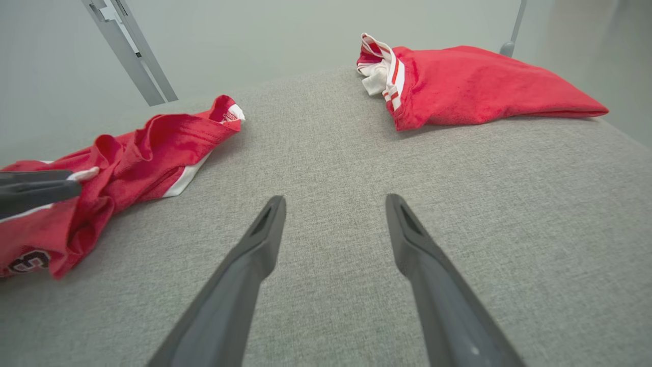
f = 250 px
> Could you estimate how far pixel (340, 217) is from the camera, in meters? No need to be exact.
approximately 0.17 m
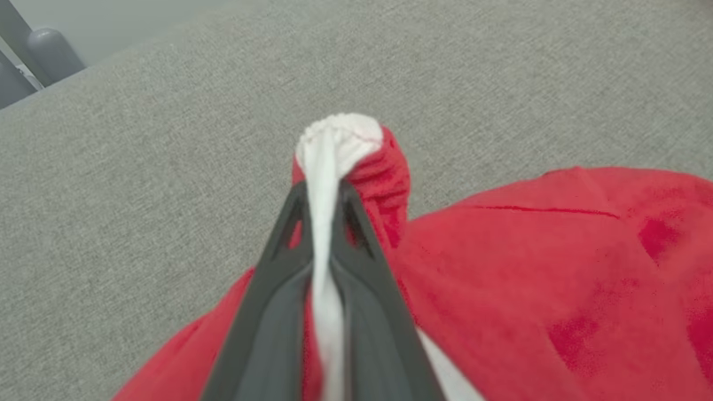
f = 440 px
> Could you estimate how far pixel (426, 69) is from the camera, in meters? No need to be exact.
approximately 0.24 m
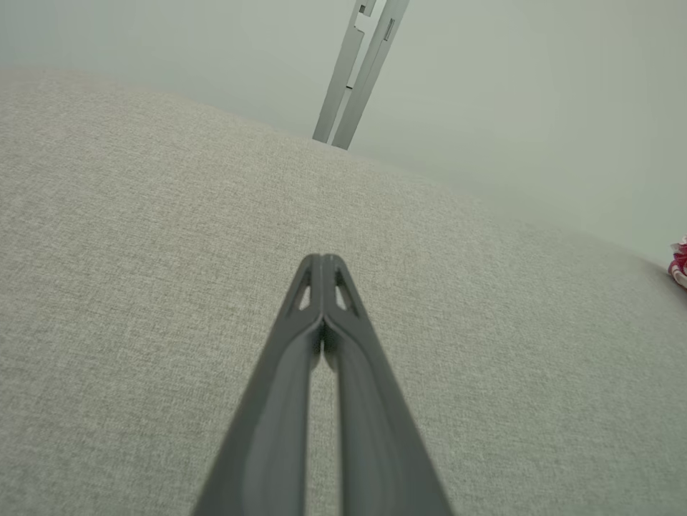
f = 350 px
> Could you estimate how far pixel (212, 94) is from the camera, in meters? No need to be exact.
approximately 0.64 m
